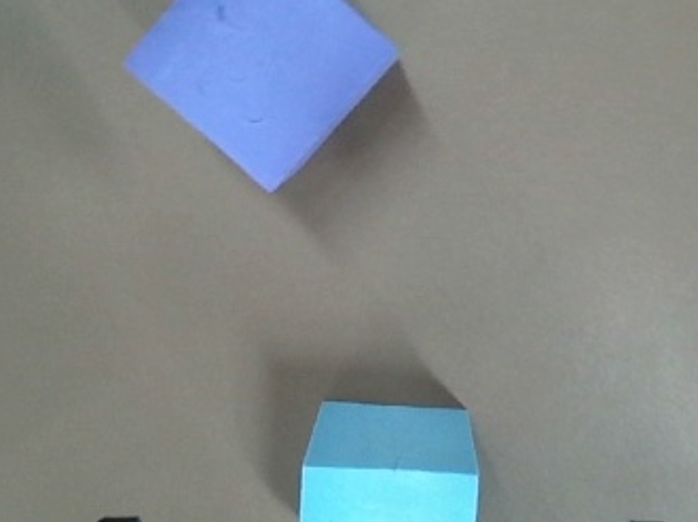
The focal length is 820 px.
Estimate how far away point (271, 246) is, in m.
0.32
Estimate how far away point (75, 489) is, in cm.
33.8
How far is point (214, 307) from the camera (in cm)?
32.5
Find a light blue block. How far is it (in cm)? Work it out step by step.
Location: (388, 510)
Opposite edges: (298, 509), (477, 519)
Apparent span = √((477 − 298)² + (519 − 509)²) = 179 px
Real span ≈ 6.1 cm
Distance = focal length × real span ÷ apparent span = 820 × 6.1 ÷ 179 = 27.9 cm
